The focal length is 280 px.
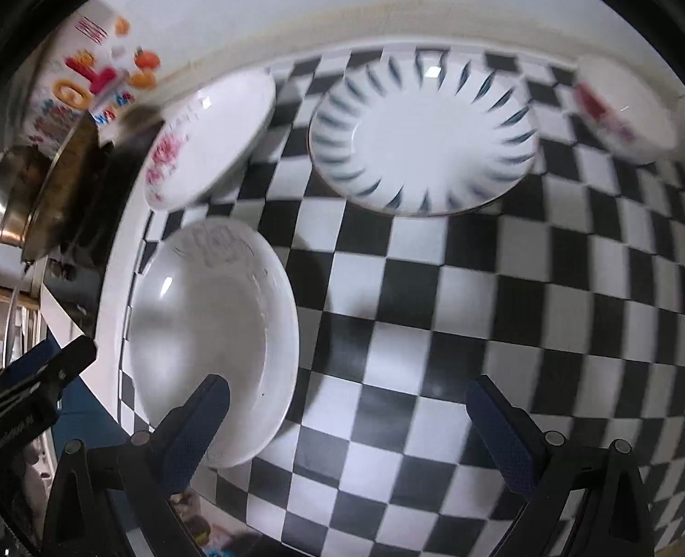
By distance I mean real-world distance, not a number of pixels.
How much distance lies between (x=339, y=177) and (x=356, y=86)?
110mm

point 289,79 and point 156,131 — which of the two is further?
point 156,131

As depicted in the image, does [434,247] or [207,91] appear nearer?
[434,247]

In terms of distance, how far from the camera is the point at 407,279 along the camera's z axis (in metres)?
0.203

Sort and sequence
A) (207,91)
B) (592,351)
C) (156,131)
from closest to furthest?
(592,351), (207,91), (156,131)

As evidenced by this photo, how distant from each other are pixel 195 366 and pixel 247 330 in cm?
7.6

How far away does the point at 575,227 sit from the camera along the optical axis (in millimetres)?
171

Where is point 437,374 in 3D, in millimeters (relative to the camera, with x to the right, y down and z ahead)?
(65, 65, 181)

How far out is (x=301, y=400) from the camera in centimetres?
20.5

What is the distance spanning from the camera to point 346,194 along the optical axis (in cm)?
20.1

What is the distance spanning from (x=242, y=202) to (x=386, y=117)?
0.163 meters

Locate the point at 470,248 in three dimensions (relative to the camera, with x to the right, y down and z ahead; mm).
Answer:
(94, -23, 195)

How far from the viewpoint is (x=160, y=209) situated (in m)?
0.271

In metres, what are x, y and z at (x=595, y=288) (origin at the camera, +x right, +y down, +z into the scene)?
(0.195, 0.003, 0.156)

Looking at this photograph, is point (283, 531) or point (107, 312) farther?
point (107, 312)

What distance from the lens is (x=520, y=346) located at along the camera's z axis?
0.166 m

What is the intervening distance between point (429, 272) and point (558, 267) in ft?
0.340

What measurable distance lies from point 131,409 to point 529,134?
517 millimetres

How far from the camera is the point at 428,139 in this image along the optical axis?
0.218 metres

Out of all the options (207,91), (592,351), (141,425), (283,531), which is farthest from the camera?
(207,91)

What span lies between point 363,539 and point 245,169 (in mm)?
374

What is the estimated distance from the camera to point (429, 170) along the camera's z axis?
0.685 ft

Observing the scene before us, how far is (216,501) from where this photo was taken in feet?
0.681
